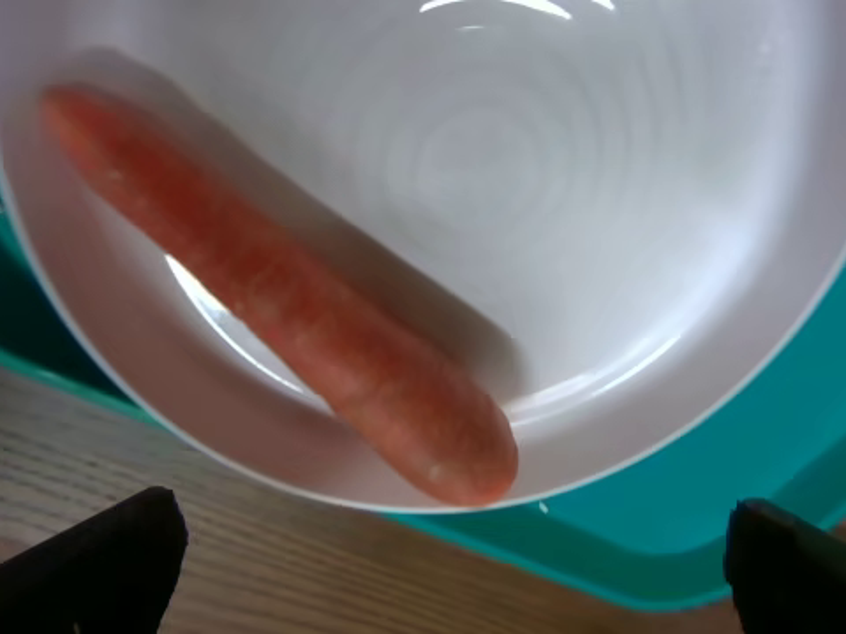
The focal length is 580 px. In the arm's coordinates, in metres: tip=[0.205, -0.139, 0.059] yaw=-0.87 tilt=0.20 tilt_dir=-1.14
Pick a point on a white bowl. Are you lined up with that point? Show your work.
White bowl: at (593, 166)
Where the gripper would land: (418, 382)
Offset right in the image ≈ 0.048 m
Offset up in the image ≈ 0.041 m
Image right, in the arm's axes = (cos(yaw), sin(yaw)) = (cos(-0.87), sin(-0.87)) = (0.645, -0.764)
Image up, in the arm's axes = (-sin(yaw), cos(yaw)) = (0.764, 0.645)
Move = offset right × image right + offset up × image up = 0.048 × (0.645, -0.764) + 0.041 × (0.764, 0.645) = (0.062, -0.010) m
Goal = tip + move = (0.205, -0.139) + (0.062, -0.010) = (0.267, -0.149) m
Length of the move = √(0.062² + (-0.010)²) = 0.063 m
Lined up (within 0.02 m)? 0.063 ≥ 0.02, so no
